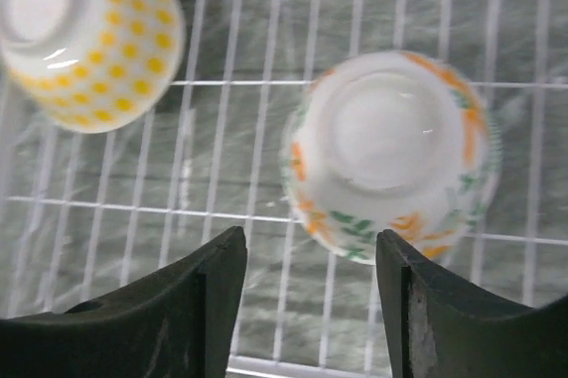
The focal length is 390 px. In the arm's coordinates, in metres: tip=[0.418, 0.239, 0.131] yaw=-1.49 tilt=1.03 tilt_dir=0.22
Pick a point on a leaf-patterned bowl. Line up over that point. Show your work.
Leaf-patterned bowl: pixel (391, 142)
Where the gripper would land: (335, 235)
Offset right in the picture ≈ 0.027 m
Offset up in the picture ≈ 0.041 m
Picture right, in the arm's axes = (cos(yaw), sin(yaw)) = (cos(-1.49), sin(-1.49)) = (0.081, -0.997)
Picture up, in the arm's axes = (-sin(yaw), cos(yaw)) = (0.997, 0.081)
Move = offset right · picture right + offset up · picture up = 0.027 · (0.081, -0.997) + 0.041 · (0.997, 0.081) = (0.043, -0.024) m
Goal = tip + move = (0.418, 0.239) + (0.043, -0.024) = (0.461, 0.215) m
Length of the move = √(0.043² + (-0.024)²) = 0.049 m
Lined up before moving (within 0.02 m)? 0.049 ≥ 0.02, so no
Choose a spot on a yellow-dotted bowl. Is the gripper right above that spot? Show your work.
Yellow-dotted bowl: pixel (93, 26)
Where the gripper would land: (335, 235)
Offset right in the picture ≈ -0.136 m
Offset up in the picture ≈ 0.115 m
Picture right, in the arm's axes = (cos(yaw), sin(yaw)) = (cos(-1.49), sin(-1.49)) = (0.081, -0.997)
Picture up, in the arm's axes = (-sin(yaw), cos(yaw)) = (0.997, 0.081)
Move = offset right · picture right + offset up · picture up = -0.136 · (0.081, -0.997) + 0.115 · (0.997, 0.081) = (0.104, 0.145) m
Goal = tip + move = (0.418, 0.239) + (0.104, 0.145) = (0.522, 0.384) m
Length of the move = √(0.104² + 0.145²) = 0.178 m
Lined up (within 0.02 m)? 0.178 ≥ 0.02, so no
